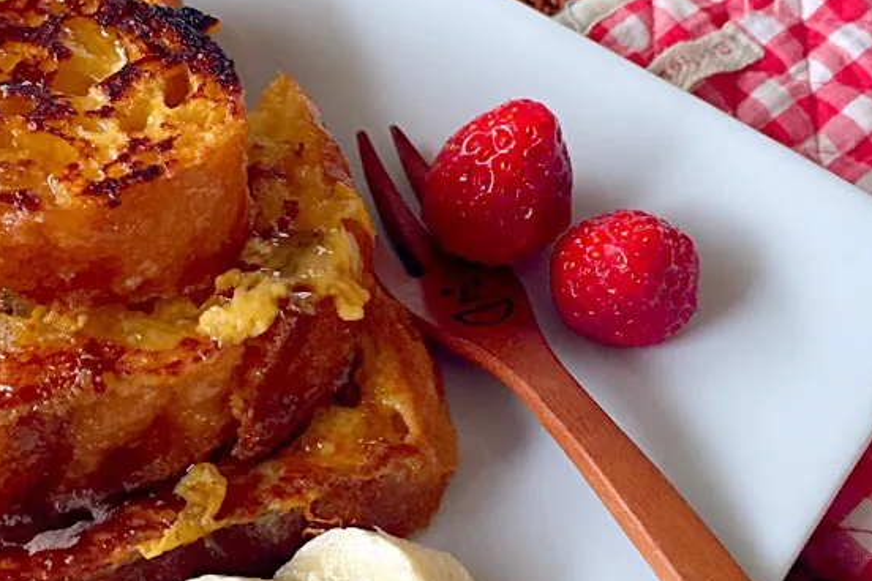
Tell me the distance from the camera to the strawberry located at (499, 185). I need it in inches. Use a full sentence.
Seen from the camera, the strawberry located at (499, 185) lies at a depth of 10.5 inches.

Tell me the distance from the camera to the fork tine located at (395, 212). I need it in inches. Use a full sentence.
Seen from the camera, the fork tine located at (395, 212) lies at a depth of 10.9 inches.

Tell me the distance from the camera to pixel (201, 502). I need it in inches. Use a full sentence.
Seen from the camera, pixel (201, 502) lies at a depth of 9.7 inches.

